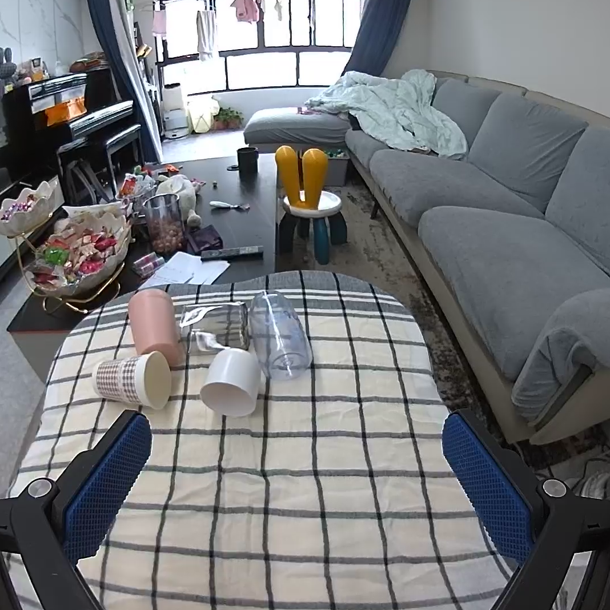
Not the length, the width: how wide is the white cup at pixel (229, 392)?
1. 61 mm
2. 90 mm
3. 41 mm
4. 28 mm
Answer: 1
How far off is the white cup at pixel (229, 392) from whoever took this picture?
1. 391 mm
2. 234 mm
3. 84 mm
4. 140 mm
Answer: 1
